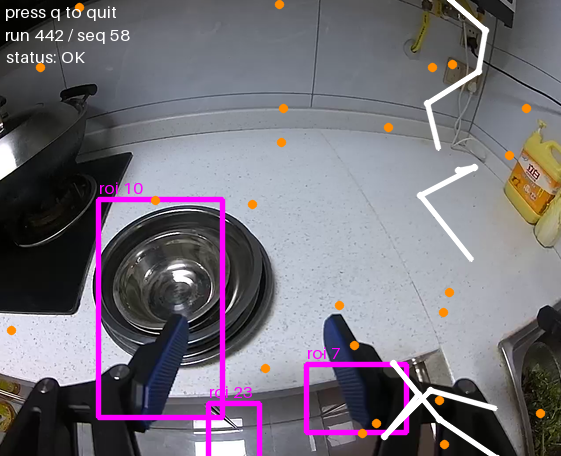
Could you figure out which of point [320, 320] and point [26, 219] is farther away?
Point [26, 219]
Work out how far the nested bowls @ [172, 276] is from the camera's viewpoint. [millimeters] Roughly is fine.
Roughly 279 millimeters
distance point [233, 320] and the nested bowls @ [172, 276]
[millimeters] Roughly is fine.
Roughly 105 millimeters
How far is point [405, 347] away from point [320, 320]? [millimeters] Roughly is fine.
Roughly 102 millimeters
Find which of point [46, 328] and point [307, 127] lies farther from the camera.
Point [307, 127]
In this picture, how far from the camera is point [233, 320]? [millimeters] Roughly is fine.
Roughly 215 millimeters
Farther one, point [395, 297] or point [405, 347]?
Point [395, 297]
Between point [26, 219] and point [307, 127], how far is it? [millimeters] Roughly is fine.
Roughly 634 millimeters
